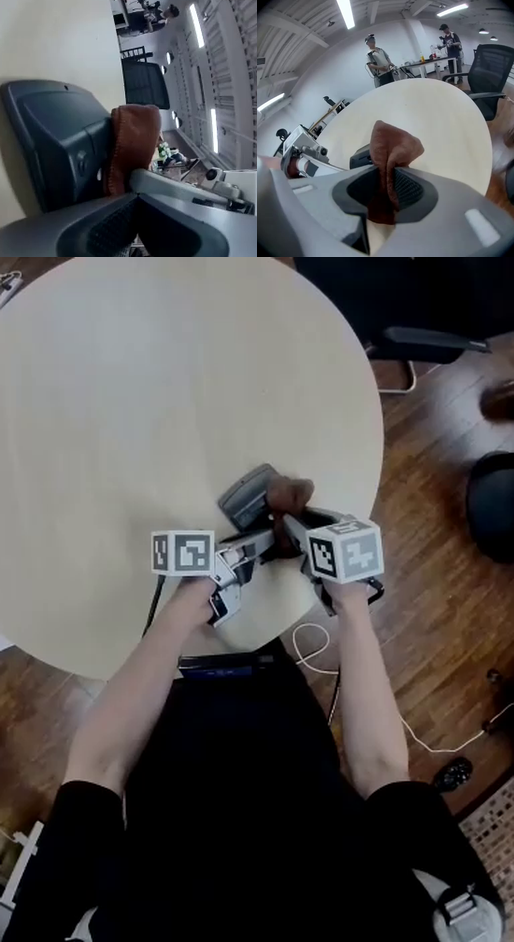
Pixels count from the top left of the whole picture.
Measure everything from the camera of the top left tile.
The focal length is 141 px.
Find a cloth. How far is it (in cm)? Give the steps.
Position in the image: (133, 143)
Edge pixels: (112, 148), (153, 154)
Apparent span = √((153 - 112)² + (154 - 148)²) = 41 px
Real span ≈ 4.1 cm
Distance = focal length × real span / apparent span = 141 × 4.1 / 41 = 14.1 cm
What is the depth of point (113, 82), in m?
0.367
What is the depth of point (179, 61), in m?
4.200
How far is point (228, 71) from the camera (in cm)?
298.8
